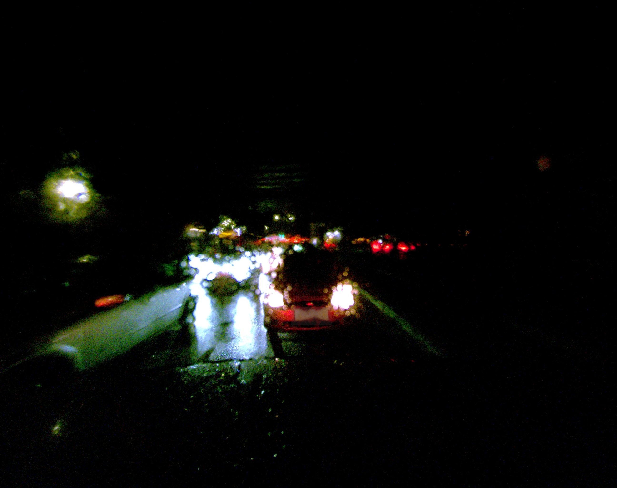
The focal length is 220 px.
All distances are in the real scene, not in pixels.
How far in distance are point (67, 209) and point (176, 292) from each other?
12.0 metres

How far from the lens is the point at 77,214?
36.7 ft

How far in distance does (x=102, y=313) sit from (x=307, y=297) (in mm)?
2595

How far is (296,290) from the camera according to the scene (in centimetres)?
389

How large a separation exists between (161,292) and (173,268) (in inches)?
31.4

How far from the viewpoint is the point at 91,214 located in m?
12.0

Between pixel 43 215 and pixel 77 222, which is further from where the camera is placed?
pixel 77 222

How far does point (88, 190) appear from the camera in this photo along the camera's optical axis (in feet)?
44.1

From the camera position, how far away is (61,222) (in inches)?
414

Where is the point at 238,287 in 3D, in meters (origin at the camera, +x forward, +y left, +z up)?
(8.49, 2.81, -1.61)

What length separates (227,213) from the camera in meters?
23.4

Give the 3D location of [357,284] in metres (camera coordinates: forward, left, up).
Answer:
(7.98, -1.75, -1.39)

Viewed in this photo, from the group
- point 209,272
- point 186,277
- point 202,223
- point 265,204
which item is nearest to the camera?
point 186,277

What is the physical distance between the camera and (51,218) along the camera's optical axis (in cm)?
1006

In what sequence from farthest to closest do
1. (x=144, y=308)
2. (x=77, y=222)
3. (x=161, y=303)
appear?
1. (x=77, y=222)
2. (x=161, y=303)
3. (x=144, y=308)

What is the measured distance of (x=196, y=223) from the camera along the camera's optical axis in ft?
77.8

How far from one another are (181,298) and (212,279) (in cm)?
418

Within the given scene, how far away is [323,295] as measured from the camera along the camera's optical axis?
12.2 feet

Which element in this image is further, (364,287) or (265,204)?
(265,204)

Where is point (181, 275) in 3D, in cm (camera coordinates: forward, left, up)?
(448, 266, -60)

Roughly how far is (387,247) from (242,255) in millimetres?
18947

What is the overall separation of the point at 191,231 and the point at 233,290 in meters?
17.3

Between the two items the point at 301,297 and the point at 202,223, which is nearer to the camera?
the point at 301,297
